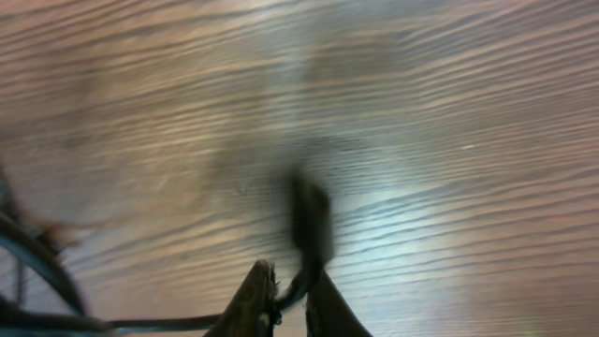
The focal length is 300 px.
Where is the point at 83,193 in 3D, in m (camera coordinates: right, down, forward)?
(-0.161, 0.020, 0.227)

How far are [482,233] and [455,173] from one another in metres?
0.049

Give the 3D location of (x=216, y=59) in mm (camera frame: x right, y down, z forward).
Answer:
(-45, -61, 172)

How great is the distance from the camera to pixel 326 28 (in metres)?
0.157

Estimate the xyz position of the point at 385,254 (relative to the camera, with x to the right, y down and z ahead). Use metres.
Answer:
(0.062, 0.061, 0.214)

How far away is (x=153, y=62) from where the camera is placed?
0.580 ft

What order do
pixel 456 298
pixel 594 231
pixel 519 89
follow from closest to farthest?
1. pixel 519 89
2. pixel 594 231
3. pixel 456 298

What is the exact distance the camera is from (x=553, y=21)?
14.3 centimetres

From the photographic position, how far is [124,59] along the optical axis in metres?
0.179

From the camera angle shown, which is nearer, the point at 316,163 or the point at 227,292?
the point at 316,163

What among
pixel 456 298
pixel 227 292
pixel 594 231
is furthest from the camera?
pixel 227 292

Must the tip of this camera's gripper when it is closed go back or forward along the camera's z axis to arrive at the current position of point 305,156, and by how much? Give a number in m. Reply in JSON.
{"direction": "forward", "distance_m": 0.095}

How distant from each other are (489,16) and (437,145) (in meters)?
0.069

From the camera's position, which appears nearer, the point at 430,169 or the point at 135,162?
the point at 430,169

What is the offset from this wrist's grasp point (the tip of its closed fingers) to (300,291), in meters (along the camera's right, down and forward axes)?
(0.003, 0.064, 0.145)

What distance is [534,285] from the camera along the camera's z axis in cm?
20.8

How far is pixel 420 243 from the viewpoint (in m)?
0.206

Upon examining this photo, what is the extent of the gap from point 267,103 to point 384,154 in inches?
3.00

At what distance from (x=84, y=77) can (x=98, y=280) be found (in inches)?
7.15

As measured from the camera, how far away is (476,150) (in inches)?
6.85

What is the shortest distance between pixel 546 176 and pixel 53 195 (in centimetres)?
33.8

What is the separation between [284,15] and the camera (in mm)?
157

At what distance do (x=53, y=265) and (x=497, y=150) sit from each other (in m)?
0.357

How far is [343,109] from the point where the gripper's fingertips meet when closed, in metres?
0.108

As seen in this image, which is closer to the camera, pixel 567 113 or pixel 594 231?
pixel 567 113

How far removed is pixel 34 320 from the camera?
0.295 meters

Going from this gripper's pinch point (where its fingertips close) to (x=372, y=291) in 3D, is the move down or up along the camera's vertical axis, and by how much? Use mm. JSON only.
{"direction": "down", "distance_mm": 60}
